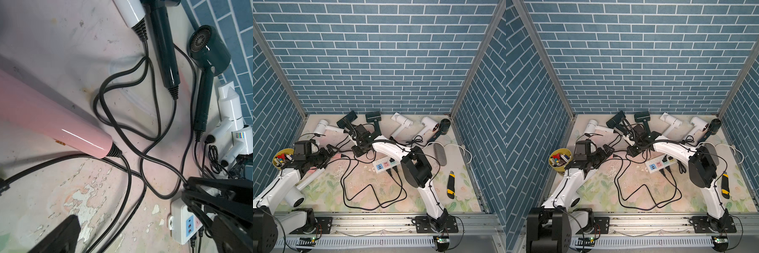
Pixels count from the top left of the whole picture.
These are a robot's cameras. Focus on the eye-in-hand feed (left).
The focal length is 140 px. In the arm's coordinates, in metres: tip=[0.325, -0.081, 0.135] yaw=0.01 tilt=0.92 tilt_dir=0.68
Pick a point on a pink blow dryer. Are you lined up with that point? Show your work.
Pink blow dryer: pixel (36, 113)
Where the gripper would land if lowered straight down: (78, 181)
Offset right in the image ≈ -0.048 m
Offset up in the image ≈ 0.069 m
Image right, in the arm's axes = (cos(yaw), sin(yaw)) = (cos(0.01), sin(0.01)) = (1.000, 0.010)
Image up, in the arm's axes = (-sin(yaw), cos(yaw)) = (-0.010, 1.000)
Move = offset right × image right + offset up × image up = -0.048 × (1.000, 0.010) + 0.069 × (-0.010, 1.000) = (-0.049, 0.069) m
New position = tip + move = (0.325, -0.081) + (-0.049, 0.069) = (0.276, -0.012) m
Length of the move = √((-0.049)² + 0.069²) = 0.085 m
Lined up (within 0.02 m)? 0.085 ≥ 0.02, so no
